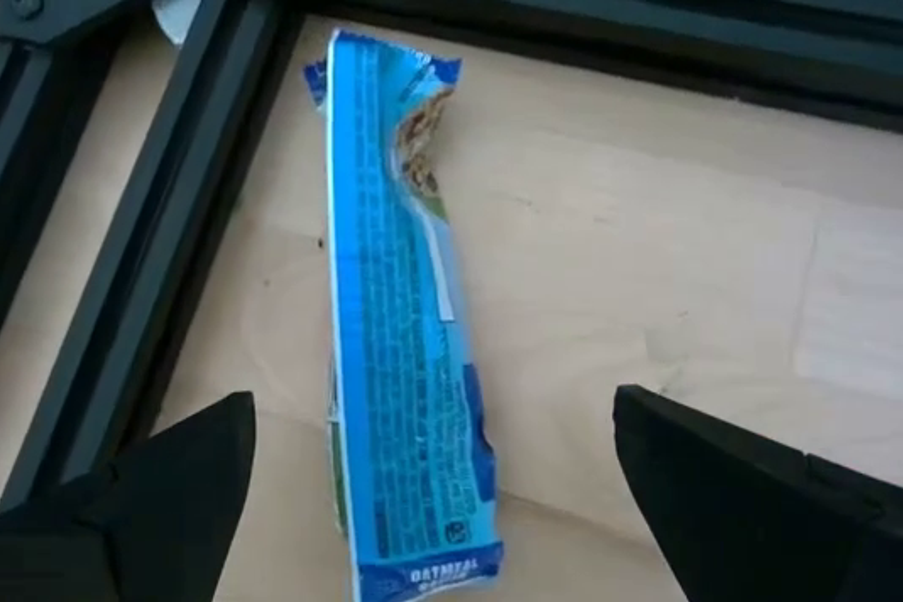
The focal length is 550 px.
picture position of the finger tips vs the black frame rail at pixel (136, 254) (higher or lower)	lower
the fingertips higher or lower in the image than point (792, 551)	higher
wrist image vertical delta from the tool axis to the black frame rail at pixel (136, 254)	2.2 cm up
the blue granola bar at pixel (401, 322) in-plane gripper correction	0.6 cm to the left, 1.3 cm up
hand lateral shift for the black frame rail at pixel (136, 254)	7.2 cm to the left
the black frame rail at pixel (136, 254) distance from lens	13.8 cm
